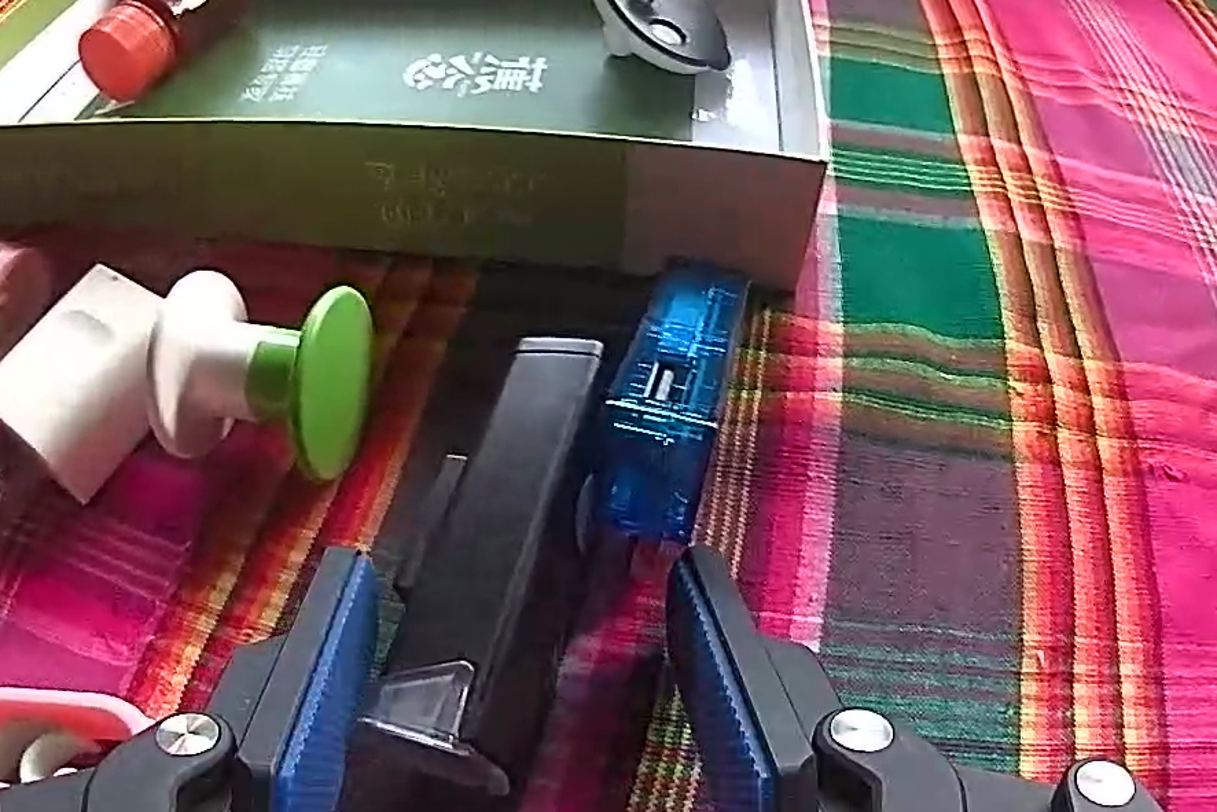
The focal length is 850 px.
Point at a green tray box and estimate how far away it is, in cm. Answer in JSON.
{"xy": [383, 187], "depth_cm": 16.8}
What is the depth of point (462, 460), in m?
0.125
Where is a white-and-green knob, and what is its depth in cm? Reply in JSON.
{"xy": [280, 373], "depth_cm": 13.5}
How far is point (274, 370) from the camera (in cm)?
13.5
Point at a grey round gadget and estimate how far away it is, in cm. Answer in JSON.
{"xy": [658, 15], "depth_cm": 21.4}
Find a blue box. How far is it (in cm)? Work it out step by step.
Position in the image: (672, 400)
Edge pixels: (609, 390), (720, 415)
Size in the image = sqrt((720 - 609)**2 + (415 - 390)**2) = 114 px
Real size ~ 1.6 cm
Distance from the camera = focal length * real size / size in the image = 850 * 1.6 / 114 = 11.9 cm
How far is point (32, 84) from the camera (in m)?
0.242
